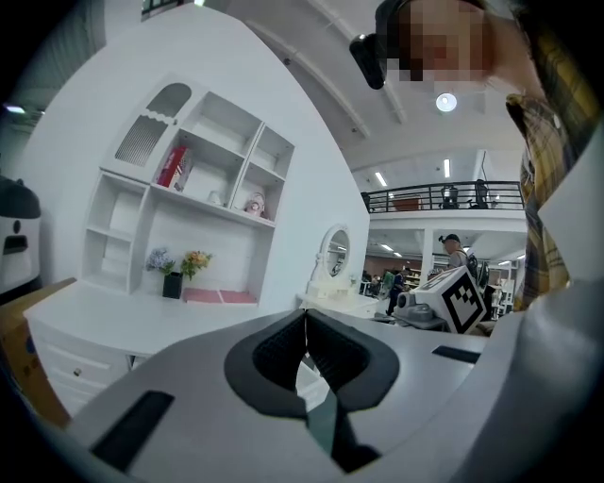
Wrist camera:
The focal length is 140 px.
### For point (353, 122) and point (286, 236), which is farther from the camera?
Point (353, 122).

### Tell which is farther away: point (273, 143) or point (360, 117).
Point (360, 117).

### What is the distance between the camera and point (417, 194)?
329.1 cm.

